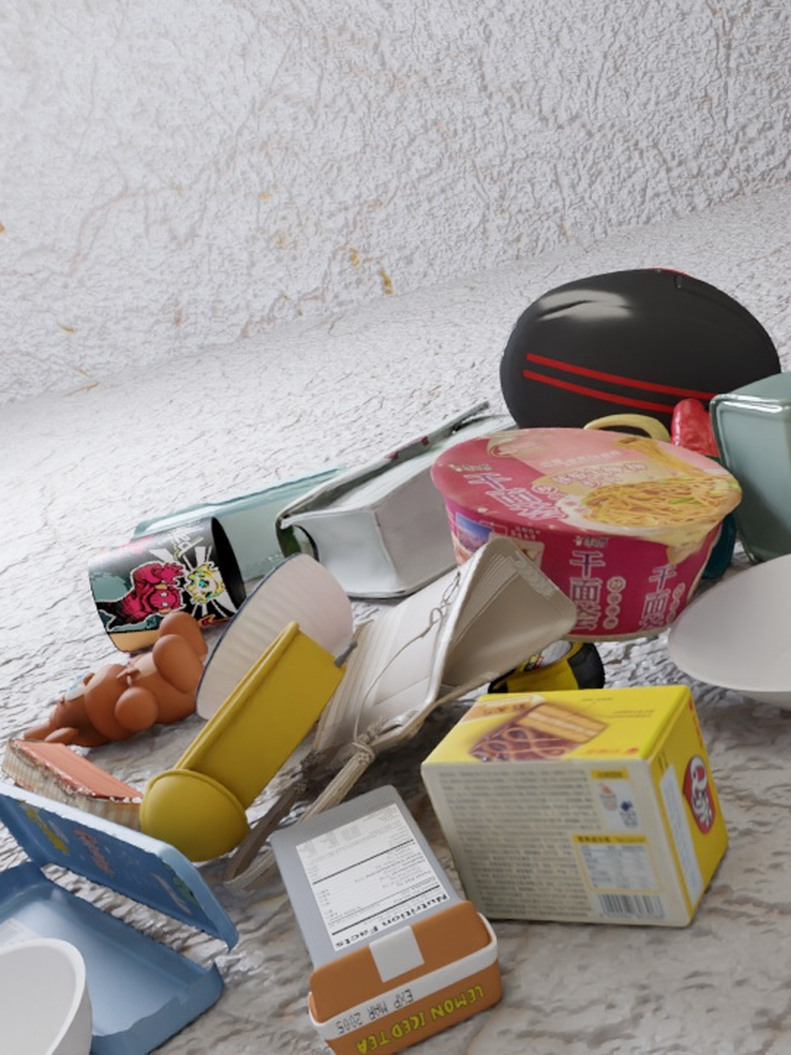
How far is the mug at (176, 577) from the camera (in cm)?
107.4
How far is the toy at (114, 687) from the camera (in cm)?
89.3
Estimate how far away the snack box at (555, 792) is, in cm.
57.7
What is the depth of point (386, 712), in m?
0.668
